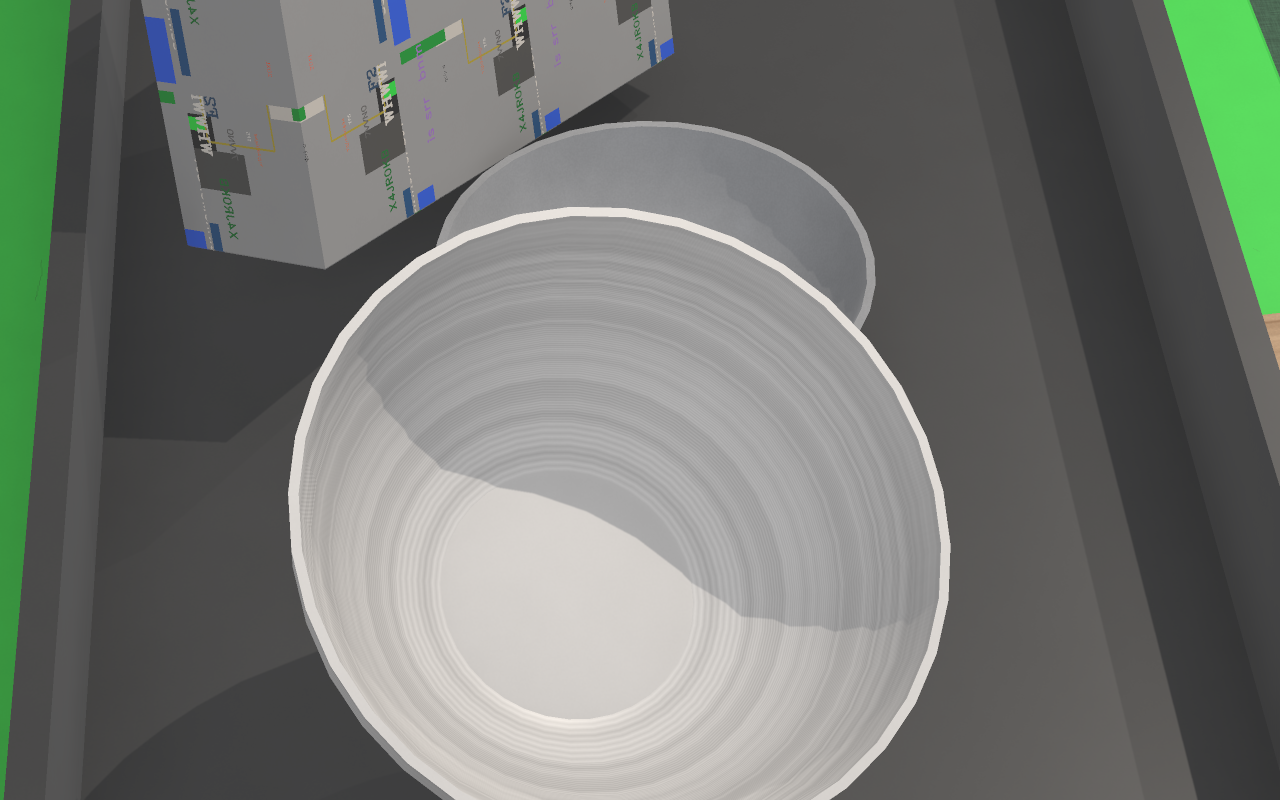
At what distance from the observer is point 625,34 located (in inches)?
46.06

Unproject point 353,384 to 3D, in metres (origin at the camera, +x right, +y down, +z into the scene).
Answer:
(-0.085, -0.005, 0.921)

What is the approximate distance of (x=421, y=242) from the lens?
3.763 ft

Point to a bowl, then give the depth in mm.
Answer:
(616, 519), 978 mm

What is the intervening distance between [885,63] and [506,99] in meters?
0.187

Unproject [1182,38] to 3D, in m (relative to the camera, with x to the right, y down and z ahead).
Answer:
(0.219, -0.146, 1.252)

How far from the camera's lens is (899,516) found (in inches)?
37.22

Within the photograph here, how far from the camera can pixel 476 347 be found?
95.8 centimetres

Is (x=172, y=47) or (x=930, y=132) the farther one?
(x=930, y=132)

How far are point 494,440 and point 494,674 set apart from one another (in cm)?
7.5

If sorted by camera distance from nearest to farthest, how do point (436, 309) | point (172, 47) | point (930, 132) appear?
point (436, 309)
point (172, 47)
point (930, 132)

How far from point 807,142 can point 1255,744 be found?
32.0 centimetres

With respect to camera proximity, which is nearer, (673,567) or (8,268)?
(673,567)

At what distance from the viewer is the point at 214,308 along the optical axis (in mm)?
1119

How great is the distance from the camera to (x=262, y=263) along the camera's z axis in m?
1.137

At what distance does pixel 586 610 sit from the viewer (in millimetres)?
965

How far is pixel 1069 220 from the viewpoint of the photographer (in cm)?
116.5

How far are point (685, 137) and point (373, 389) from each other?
0.235 meters
